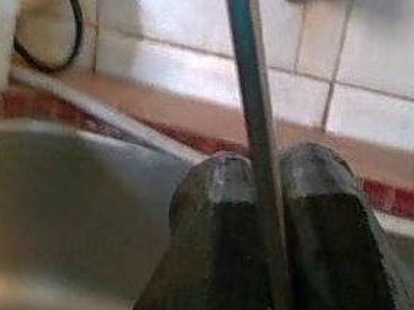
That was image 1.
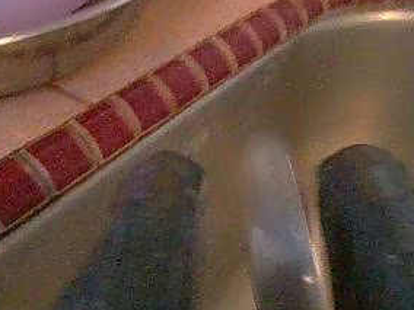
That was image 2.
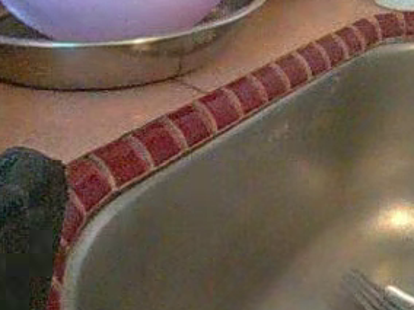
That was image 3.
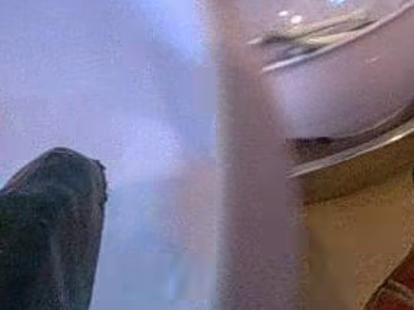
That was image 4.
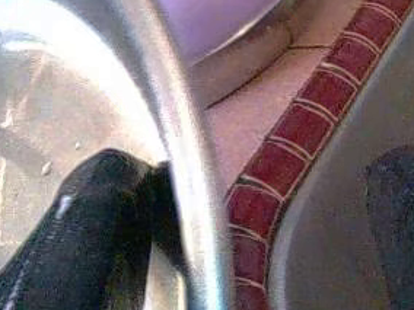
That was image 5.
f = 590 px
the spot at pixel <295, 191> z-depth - 8.2 inches
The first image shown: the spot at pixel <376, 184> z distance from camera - 14.2 inches
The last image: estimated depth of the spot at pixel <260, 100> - 9.5 inches
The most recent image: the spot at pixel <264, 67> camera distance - 9.9 inches
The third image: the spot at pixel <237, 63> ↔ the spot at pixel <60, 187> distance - 8.6 inches
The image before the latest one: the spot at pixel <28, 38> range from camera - 5.5 inches
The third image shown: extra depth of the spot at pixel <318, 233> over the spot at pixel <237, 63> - 2.7 inches
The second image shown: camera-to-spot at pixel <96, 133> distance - 7.7 inches
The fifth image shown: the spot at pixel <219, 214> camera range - 2.8 inches
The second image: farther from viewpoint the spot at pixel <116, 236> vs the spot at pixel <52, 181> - The spot at pixel <52, 181>
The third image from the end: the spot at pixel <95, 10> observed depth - 10.1 inches
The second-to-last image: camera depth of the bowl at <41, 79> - 5.7 inches
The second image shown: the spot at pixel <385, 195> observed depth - 3.1 inches
